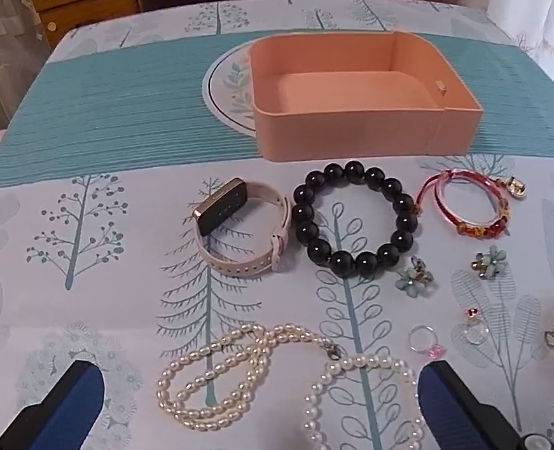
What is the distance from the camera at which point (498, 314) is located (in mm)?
221

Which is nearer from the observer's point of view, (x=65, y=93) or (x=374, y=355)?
(x=374, y=355)

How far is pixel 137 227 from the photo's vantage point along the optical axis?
0.879 feet

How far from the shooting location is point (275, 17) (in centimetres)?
46.6

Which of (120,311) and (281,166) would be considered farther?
(281,166)

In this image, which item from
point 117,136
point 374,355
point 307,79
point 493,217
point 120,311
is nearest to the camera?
point 374,355

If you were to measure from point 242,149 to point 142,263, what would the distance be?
0.123 meters

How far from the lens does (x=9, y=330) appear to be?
0.717 feet

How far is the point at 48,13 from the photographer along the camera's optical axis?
90.2 cm

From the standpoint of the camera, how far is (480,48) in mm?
431

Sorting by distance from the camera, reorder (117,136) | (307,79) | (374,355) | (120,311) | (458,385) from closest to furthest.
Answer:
(458,385) → (374,355) → (120,311) → (117,136) → (307,79)

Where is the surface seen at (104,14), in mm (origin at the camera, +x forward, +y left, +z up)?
(942, 491, 622)

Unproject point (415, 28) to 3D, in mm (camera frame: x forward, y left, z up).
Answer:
(453, -184, 263)

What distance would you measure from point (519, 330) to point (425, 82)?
25.3 cm

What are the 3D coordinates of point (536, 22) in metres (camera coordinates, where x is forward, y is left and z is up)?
(0.557, -0.501, 0.397)

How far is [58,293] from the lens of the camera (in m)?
0.237

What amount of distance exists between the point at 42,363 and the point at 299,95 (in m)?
0.306

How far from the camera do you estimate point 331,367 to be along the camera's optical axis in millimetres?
202

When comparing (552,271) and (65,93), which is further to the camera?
(65,93)

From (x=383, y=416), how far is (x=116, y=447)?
5.85 inches

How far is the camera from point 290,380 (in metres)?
0.203

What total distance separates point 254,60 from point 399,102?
0.458ft

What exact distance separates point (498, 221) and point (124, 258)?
26.4 cm
